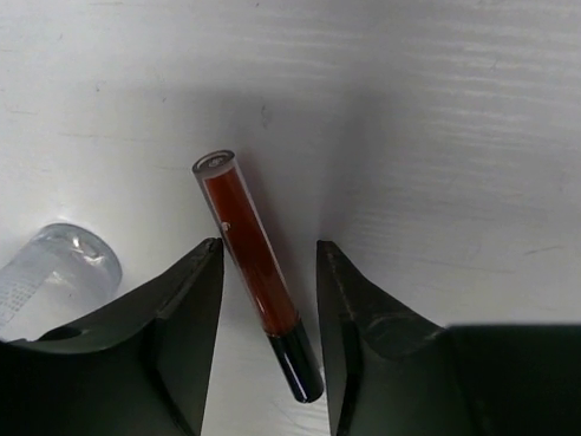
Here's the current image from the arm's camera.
What's the straight distance from the surface at (x=221, y=321) over to the surface at (x=452, y=38)?
Answer:
around 12.7 cm
Any idea how far the surface at (x=495, y=181) is from the surface at (x=193, y=157)?
Answer:
around 8.6 cm
Camera-wise, the surface at (x=207, y=83) or the surface at (x=221, y=321), which is closer?
Answer:
the surface at (x=207, y=83)
